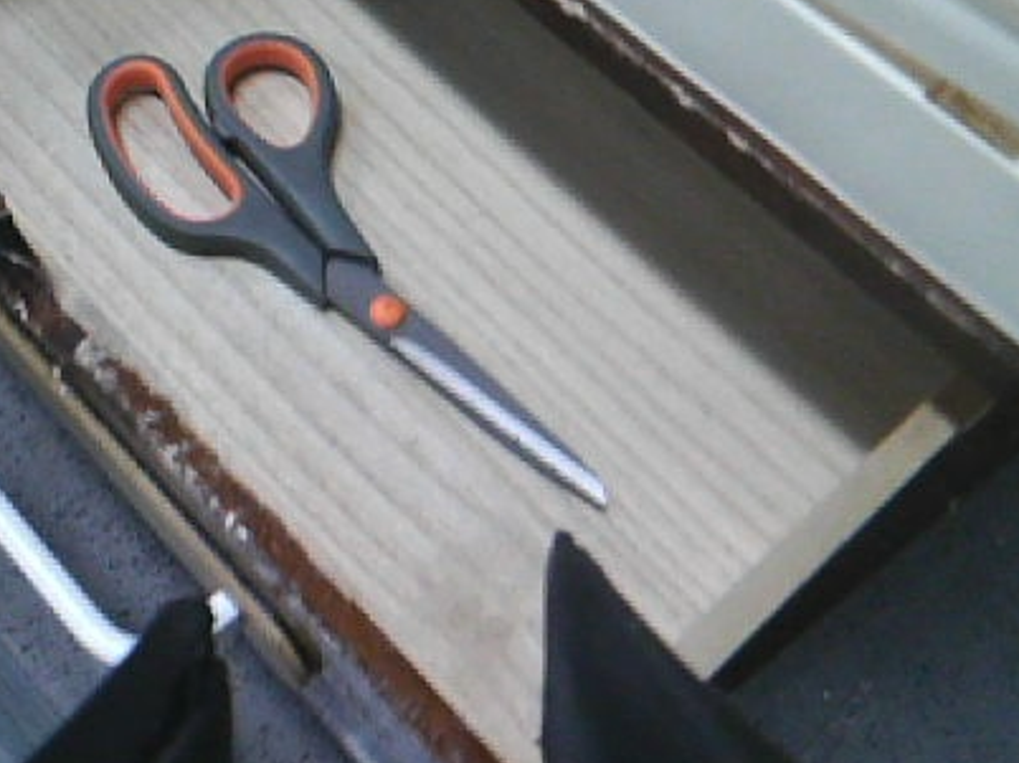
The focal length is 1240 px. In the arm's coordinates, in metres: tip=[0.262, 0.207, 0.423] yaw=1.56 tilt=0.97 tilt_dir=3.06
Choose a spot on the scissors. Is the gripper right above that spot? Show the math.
Scissors: at (285, 219)
Where the gripper would land: below the image
Offset right in the image ≈ -0.013 m
Offset up in the image ≈ 0.195 m
Image right, in the arm's axes = (cos(yaw), sin(yaw)) = (cos(1.56), sin(1.56)) = (0.011, 1.000)
Image up, in the arm's axes = (-sin(yaw), cos(yaw)) = (-1.000, 0.011)
Move = offset right * image right + offset up * image up = -0.013 * (0.011, 1.000) + 0.195 * (-1.000, 0.011) = (-0.195, -0.011) m
New position = tip + move = (0.262, 0.207) + (-0.195, -0.011) = (0.067, 0.196) m
Length of the move = sqrt((-0.195)^2 + (-0.011)^2) = 0.195 m
Lined up (within 0.02 m)? 0.195 >= 0.02, so no
